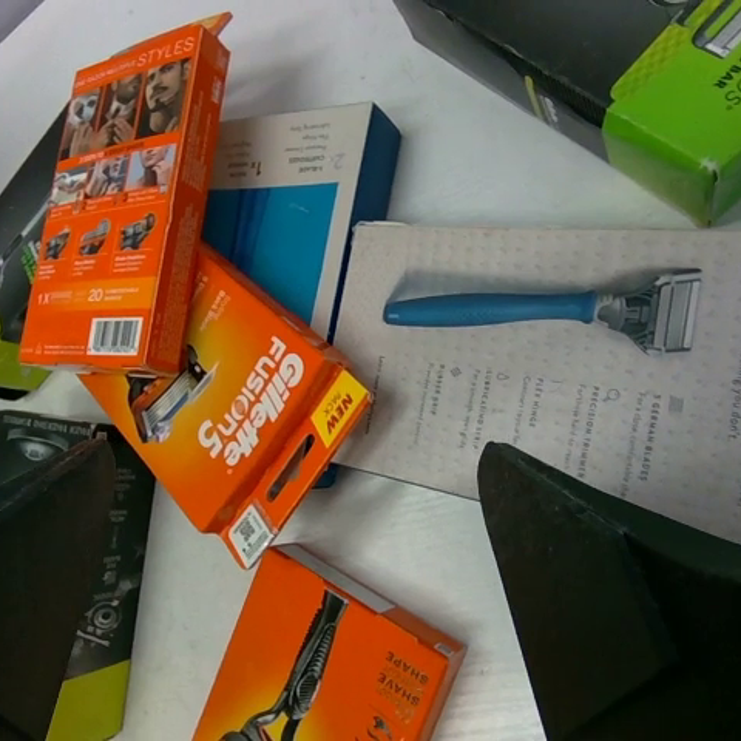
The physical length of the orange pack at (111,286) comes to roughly 17.4 centimetres.
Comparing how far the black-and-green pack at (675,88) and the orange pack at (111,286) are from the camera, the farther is the orange pack.
